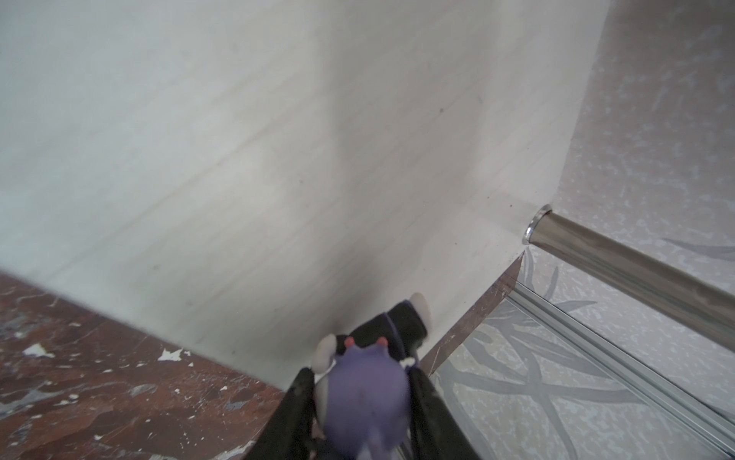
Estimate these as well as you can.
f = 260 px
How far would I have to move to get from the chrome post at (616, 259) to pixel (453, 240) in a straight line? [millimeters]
About 112 millimeters
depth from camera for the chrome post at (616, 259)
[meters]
About 0.155 meters
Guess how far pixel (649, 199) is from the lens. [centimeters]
About 29.5 centimeters
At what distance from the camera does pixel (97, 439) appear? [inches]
About 5.5 inches
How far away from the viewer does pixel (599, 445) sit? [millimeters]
About 397 millimeters
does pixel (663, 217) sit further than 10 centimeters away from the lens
Yes
